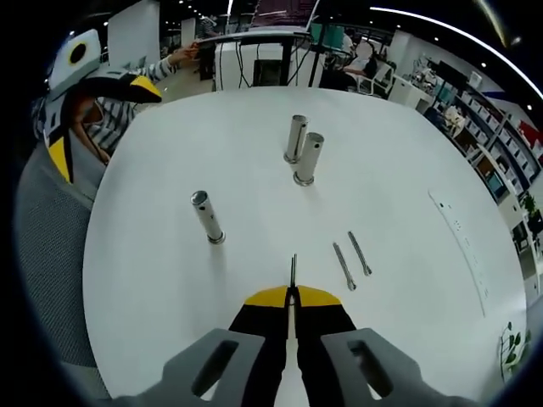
In terms of depth, which comes first from the camera: the spot at pixel (386, 275) or the spot at pixel (202, 139)? Answer in a sentence.
For the spot at pixel (386, 275) versus the spot at pixel (202, 139), closer to the camera is the spot at pixel (386, 275).

In terms of depth, which comes first from the camera: the spot at pixel (321, 236) or the spot at pixel (180, 289)? Answer in a sentence.
For the spot at pixel (321, 236) versus the spot at pixel (180, 289), closer to the camera is the spot at pixel (180, 289).

In terms of depth, which comes first from the camera: the spot at pixel (372, 309) or the spot at pixel (365, 75)? Answer in a sentence.
For the spot at pixel (372, 309) versus the spot at pixel (365, 75), closer to the camera is the spot at pixel (372, 309).

Next, the distance between the spot at pixel (372, 309) and the spot at pixel (365, 75). I need it in cm. Answer in a sentence.
The spot at pixel (372, 309) and the spot at pixel (365, 75) sit about 252.8 cm from each other.

